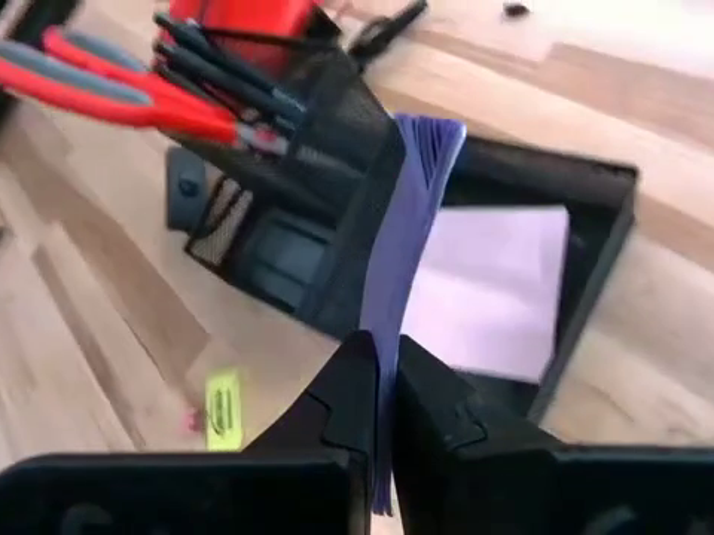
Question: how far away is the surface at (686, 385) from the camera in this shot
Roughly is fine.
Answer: approximately 192 millimeters

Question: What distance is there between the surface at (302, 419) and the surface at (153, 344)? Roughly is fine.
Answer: approximately 290 millimeters

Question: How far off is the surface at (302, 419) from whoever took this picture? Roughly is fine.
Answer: approximately 66 millimeters

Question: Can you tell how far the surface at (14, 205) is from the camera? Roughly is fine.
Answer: approximately 462 millimeters

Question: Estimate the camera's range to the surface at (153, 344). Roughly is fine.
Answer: approximately 322 millimeters

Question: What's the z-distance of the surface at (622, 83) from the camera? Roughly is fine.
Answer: approximately 236 millimeters

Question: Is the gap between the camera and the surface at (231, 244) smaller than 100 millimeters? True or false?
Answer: false

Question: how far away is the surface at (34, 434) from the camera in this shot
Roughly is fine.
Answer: approximately 350 millimeters

